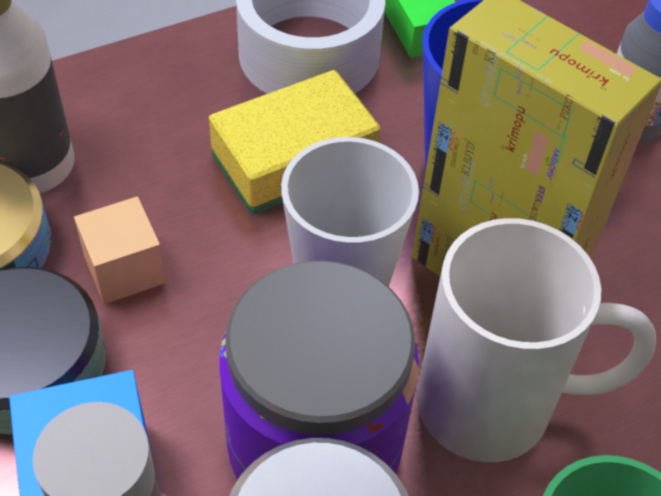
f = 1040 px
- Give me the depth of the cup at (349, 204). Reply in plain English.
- Close to 558 mm.
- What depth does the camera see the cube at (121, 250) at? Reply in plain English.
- The camera is 554 mm from the cube at (121, 250).
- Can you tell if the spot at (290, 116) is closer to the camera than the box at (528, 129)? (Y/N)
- N.
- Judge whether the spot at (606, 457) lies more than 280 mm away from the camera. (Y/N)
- Y.
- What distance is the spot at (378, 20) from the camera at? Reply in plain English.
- It's roughly 654 mm from the lens.
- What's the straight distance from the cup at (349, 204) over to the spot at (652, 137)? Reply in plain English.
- approx 228 mm
